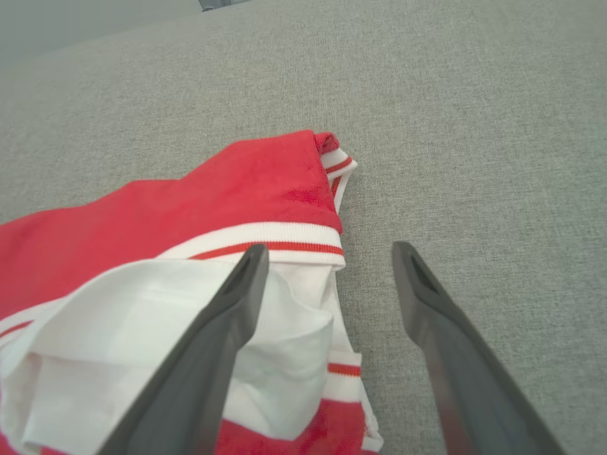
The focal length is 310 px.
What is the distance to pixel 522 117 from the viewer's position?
0.18 m

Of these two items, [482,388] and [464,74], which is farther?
[464,74]

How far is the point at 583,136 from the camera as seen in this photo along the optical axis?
0.17m

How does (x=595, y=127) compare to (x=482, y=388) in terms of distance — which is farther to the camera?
(x=595, y=127)

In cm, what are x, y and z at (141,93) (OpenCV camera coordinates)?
(-13.3, -11.0, 25.8)

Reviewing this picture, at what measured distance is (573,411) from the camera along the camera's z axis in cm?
12.0

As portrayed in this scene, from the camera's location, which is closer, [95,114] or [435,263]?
[435,263]

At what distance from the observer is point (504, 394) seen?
5.6 cm

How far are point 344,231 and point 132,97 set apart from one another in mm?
216

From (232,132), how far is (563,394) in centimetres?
22.8

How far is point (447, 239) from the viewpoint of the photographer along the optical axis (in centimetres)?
15.6

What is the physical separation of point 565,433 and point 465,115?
0.17 meters

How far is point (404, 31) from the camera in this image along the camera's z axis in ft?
0.76

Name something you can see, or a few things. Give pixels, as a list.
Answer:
- white fabric (155, 328)
- garment (167, 208)

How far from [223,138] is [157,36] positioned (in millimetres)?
172

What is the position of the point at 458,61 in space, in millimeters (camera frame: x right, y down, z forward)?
(107, -115, 208)

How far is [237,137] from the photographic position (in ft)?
0.70

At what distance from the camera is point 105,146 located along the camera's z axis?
0.773 ft
